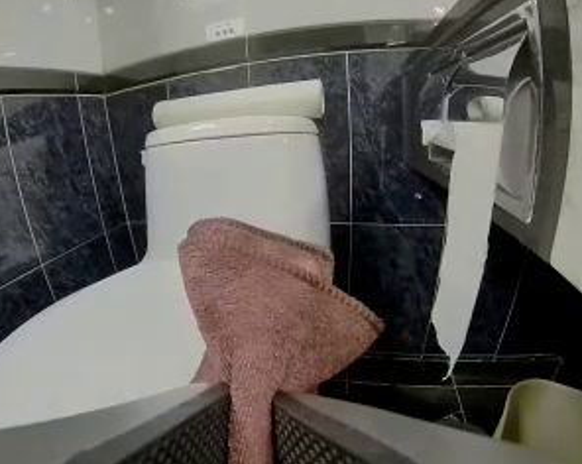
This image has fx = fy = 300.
The cloth @ (262, 299) appears at a camera distance of 11 cm.
Point (378, 22) appears at a camera distance of 57 cm.
Point (392, 97) is at a depth of 62 cm.
Between the cloth @ (262, 299) and point (309, 301), the distance is 2 cm.
In camera coordinates, point (309, 301) has a depth of 12 cm.
The z-distance from the camera to point (465, 87) is 29 cm.
